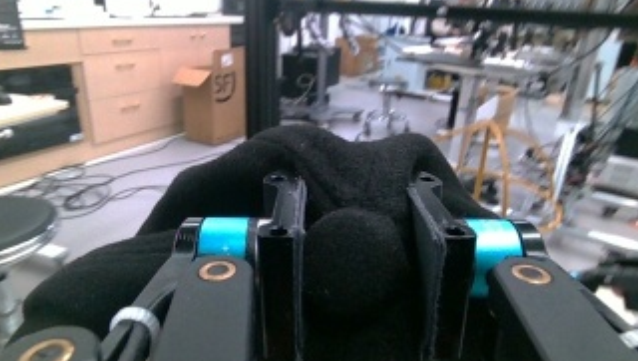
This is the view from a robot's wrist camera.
- For this image, determine the depth of point (565, 236). Report lengths in centimeters.
- 224 centimeters
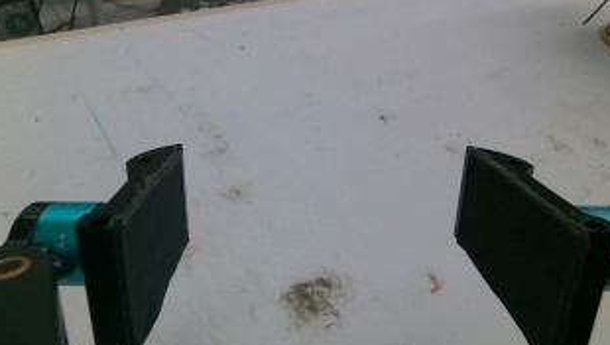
- For this image, determine the depth of point (298, 174). Report lengths in centimeters.
- 24 centimeters
